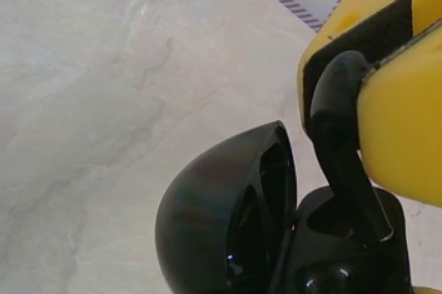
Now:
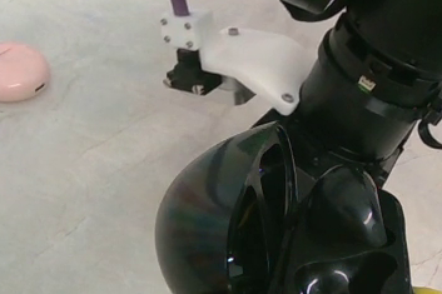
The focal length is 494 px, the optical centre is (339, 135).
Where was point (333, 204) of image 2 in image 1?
moved
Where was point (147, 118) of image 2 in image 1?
out of view
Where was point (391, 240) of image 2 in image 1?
on the gripper
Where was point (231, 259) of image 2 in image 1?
on the gripper
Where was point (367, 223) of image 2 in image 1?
moved
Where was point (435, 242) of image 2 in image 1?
out of view
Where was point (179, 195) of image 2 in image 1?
on the gripper
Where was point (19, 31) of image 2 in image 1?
out of view
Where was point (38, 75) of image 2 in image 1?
out of view
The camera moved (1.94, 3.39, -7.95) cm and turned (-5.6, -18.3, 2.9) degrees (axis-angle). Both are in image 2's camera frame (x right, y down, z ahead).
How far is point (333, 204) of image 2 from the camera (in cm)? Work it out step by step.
In image 1: it moved, so can't triangulate
Estimated depth ≈ 8.4 cm
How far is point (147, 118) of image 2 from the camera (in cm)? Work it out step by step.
In image 1: out of view, so can't triangulate
Estimated depth ≈ 37.1 cm
